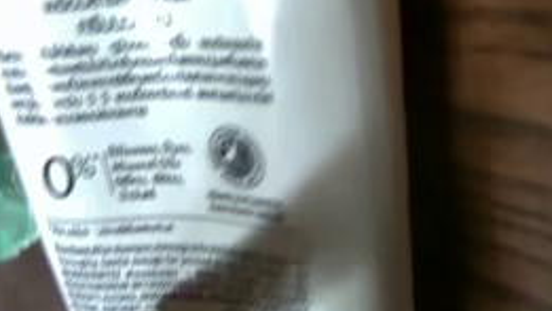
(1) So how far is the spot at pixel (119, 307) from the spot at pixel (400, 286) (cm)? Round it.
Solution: 4
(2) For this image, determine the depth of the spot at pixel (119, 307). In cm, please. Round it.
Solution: 11
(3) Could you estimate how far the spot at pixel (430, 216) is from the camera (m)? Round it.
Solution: 0.11
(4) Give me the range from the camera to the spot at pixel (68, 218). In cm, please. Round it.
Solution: 10
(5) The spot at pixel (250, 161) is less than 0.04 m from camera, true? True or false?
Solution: false
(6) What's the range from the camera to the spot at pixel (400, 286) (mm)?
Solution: 96
